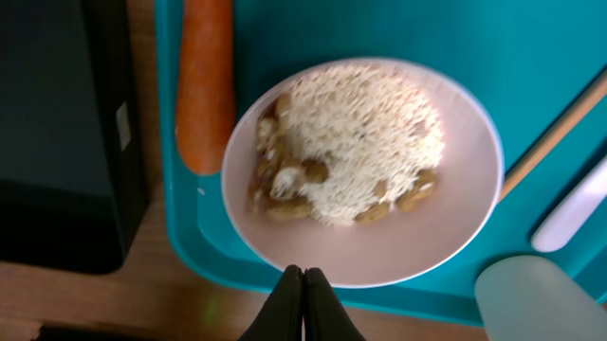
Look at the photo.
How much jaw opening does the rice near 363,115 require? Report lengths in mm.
around 70 mm
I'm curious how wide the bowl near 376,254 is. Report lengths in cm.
around 12.0 cm
